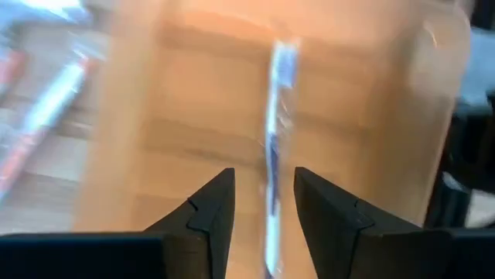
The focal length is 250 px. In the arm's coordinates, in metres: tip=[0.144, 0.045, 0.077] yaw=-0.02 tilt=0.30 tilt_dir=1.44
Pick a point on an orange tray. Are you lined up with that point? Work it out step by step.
Orange tray: pixel (193, 101)
Spot straight below the gripper: (256, 156)
Gap right in the image ~ -0.047 m
Gap up in the image ~ 0.040 m
Image right, in the arm's axes = (cos(yaw), sin(yaw)) = (cos(-0.02), sin(-0.02)) = (1.000, -0.020)
Image up, in the arm's axes = (-sin(yaw), cos(yaw)) = (0.020, 1.000)
Move = gap right * image right + gap up * image up = -0.047 * (1.000, -0.020) + 0.040 * (0.020, 1.000) = (-0.046, 0.041) m
Goal = tip + move = (0.144, 0.045) + (-0.046, 0.041) = (0.098, 0.086) m
Length of the move = sqrt((-0.046)**2 + 0.041**2) = 0.062 m
Lined up (within 0.02 m)? 0.062 >= 0.02, so no
